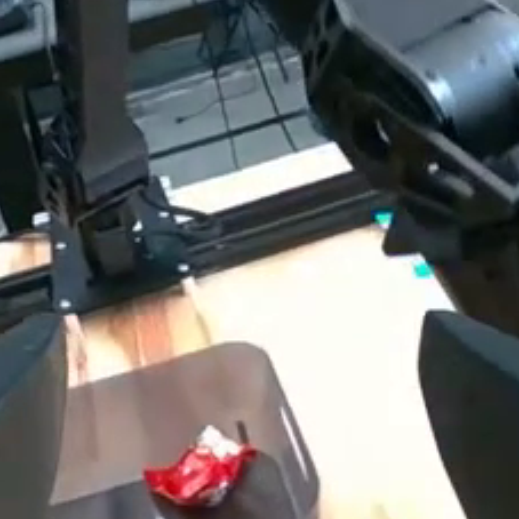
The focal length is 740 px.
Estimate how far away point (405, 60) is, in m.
0.258
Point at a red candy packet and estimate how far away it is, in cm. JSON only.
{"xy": [197, 481], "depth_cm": 41.8}
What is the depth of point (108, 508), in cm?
46.2
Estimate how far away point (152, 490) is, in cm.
45.8
